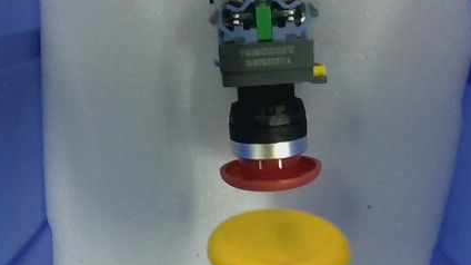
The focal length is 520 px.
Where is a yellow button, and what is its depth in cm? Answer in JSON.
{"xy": [276, 253], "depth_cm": 14.2}
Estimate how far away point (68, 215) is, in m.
0.223
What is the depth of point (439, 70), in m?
0.207
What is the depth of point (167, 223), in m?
0.225
